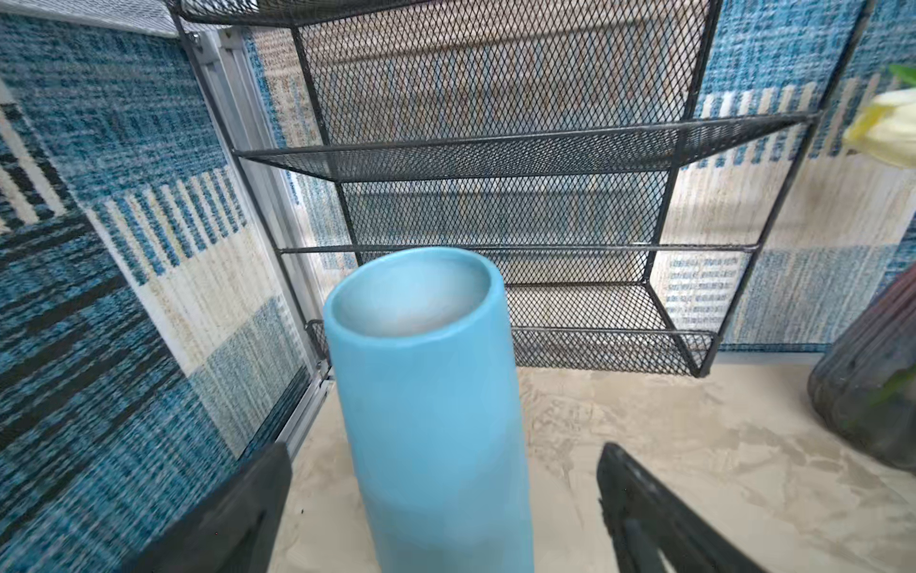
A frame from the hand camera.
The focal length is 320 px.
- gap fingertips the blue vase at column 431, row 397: 1.8 cm
